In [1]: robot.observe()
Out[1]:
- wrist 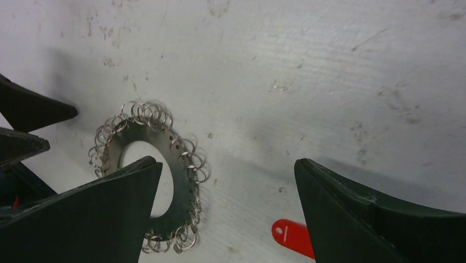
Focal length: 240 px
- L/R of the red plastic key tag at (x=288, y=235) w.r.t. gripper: right
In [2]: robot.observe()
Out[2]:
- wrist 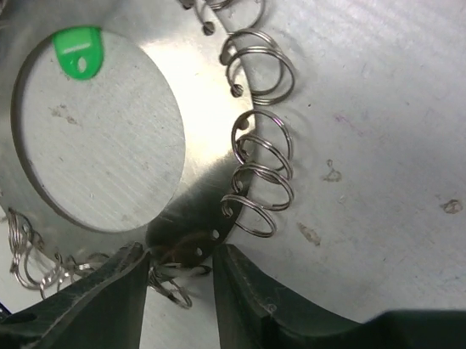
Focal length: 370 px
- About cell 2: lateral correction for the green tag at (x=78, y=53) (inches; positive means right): -1.6
